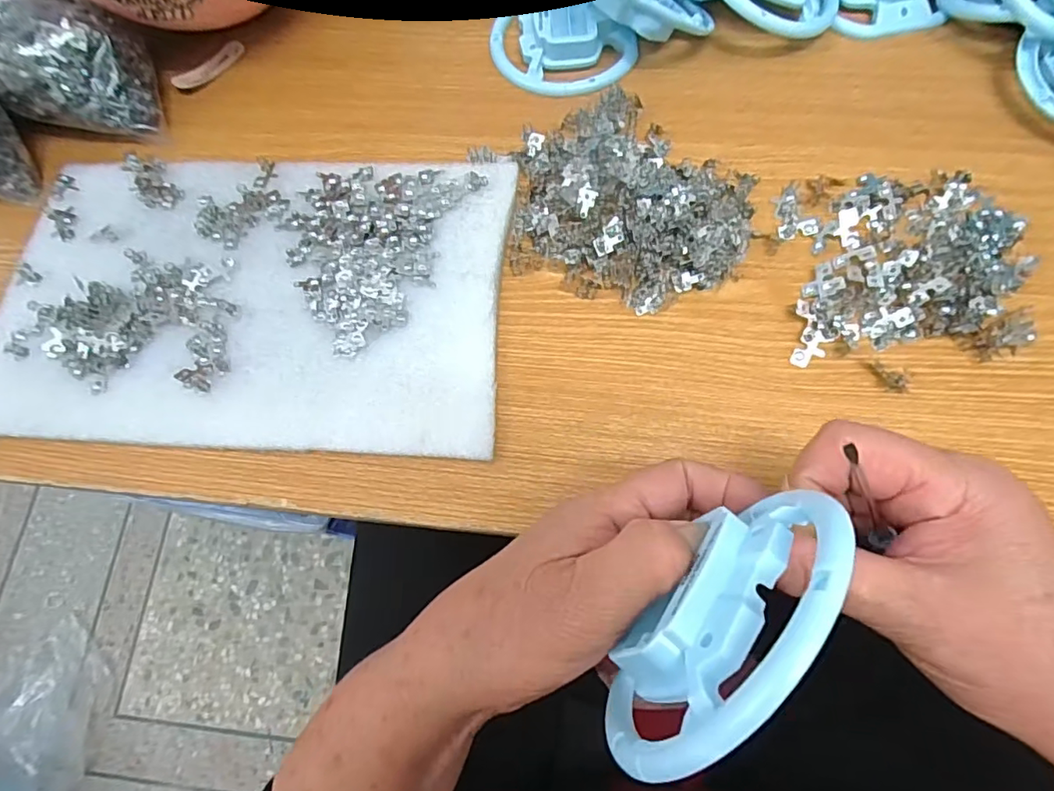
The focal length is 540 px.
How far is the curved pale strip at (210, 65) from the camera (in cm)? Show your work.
Opposite edges: (174, 88), (245, 47)
Real size ≈ 5.8 cm
Size in the image = √((245 − 174)² + (88 − 47)²) = 82 px
Depth = focal length × real size ÷ size in the image = 540 × 5.8 ÷ 82 = 38.2 cm
